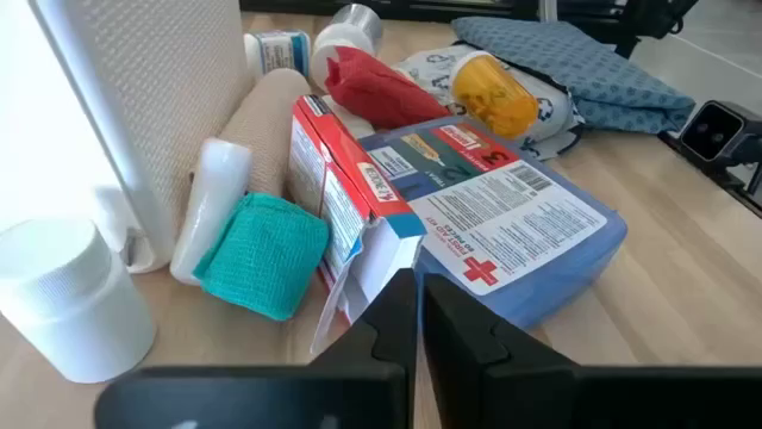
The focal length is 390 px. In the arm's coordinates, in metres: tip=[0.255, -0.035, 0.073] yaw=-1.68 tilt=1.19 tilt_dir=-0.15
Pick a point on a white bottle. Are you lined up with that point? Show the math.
White bottle: at (73, 303)
Going straight down, the gripper lands at: (387, 417)
Error right in the image ≈ -0.129 m
Error up in the image ≈ 0.021 m
Image right, in the arm's axes = (cos(yaw), sin(yaw)) = (cos(-1.68), sin(-1.68)) = (-0.109, -0.994)
Image up, in the arm's axes = (-sin(yaw), cos(yaw)) = (0.994, -0.109)
Move = error right · image right + error up · image up = -0.129 · (-0.109, -0.994) + 0.021 · (0.994, -0.109) = (0.035, 0.126) m
Target = tip + move = (0.255, -0.035) + (0.035, 0.126) = (0.290, 0.091) m
Distance to move = √(0.035² + 0.126²) = 0.131 m
Lined up (within 0.02 m)? 0.131 ≥ 0.02, so no
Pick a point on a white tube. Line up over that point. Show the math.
White tube: at (220, 179)
Going straight down, the gripper lands at: (387, 417)
Error right in the image ≈ -0.096 m
Error up in the image ≈ 0.101 m
Image right, in the arm's axes = (cos(yaw), sin(yaw)) = (cos(-1.68), sin(-1.68)) = (-0.109, -0.994)
Image up, in the arm's axes = (-sin(yaw), cos(yaw)) = (0.994, -0.109)
Move = error right · image right + error up · image up = -0.096 · (-0.109, -0.994) + 0.101 · (0.994, -0.109) = (0.111, 0.084) m
Target = tip + move = (0.255, -0.035) + (0.111, 0.084) = (0.366, 0.049) m
Distance to move = √(0.111² + 0.084²) = 0.139 m
Lined up before the move (within 0.02 m)? 0.139 ≥ 0.02, so no
